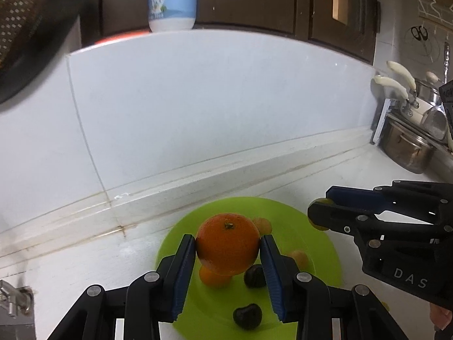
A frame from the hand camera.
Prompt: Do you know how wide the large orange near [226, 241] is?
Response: Edge to edge, the large orange near [226, 241] spans 3.7 centimetres.

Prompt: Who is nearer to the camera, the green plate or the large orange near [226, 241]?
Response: Of the two, the green plate and the large orange near [226, 241], the one nearest the camera is the large orange.

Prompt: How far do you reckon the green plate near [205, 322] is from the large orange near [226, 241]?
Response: From the green plate near [205, 322] to the large orange near [226, 241] it is 12.1 centimetres.

